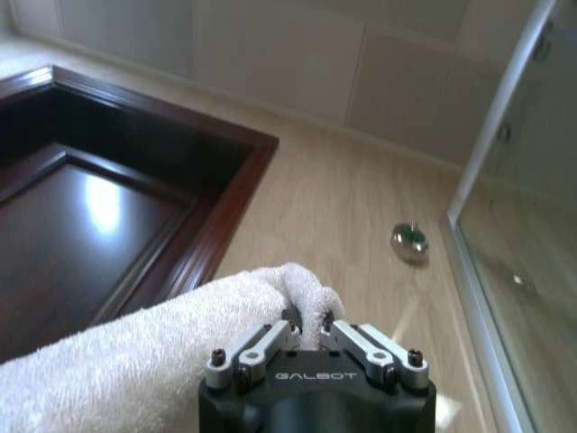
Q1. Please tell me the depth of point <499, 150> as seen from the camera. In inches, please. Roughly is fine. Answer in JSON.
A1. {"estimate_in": 27}

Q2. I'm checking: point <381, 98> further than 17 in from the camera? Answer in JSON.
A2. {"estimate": true}

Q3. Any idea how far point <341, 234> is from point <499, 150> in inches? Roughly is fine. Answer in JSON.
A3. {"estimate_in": 16}

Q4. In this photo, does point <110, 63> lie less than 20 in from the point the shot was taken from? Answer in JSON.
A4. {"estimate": false}

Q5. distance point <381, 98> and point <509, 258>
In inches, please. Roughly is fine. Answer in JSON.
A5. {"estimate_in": 23}

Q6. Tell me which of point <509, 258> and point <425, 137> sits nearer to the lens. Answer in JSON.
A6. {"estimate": "point <509, 258>"}

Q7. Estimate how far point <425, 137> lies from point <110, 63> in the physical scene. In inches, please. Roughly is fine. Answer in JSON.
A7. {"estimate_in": 49}

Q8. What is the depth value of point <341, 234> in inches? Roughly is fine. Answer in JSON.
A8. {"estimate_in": 28}

